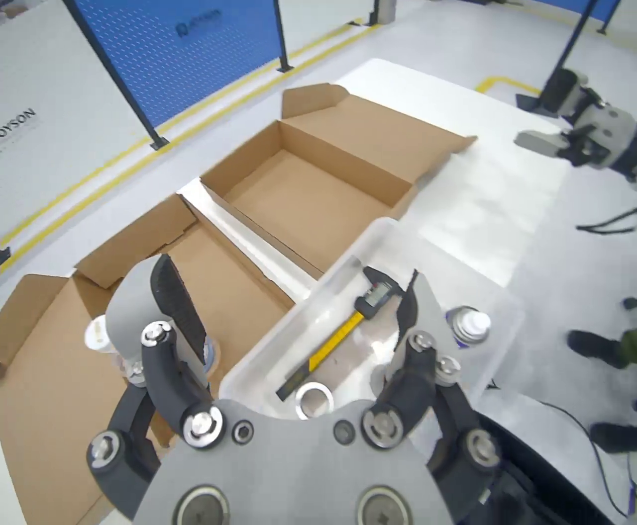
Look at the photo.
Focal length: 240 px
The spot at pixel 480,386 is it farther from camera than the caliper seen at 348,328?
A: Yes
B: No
B
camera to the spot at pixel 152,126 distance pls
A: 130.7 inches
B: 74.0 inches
B
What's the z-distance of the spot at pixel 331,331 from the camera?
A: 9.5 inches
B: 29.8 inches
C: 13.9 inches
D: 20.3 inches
C
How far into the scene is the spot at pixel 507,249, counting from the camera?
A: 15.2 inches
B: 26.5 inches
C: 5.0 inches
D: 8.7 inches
A
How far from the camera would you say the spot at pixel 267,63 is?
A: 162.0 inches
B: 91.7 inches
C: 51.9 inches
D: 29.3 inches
B
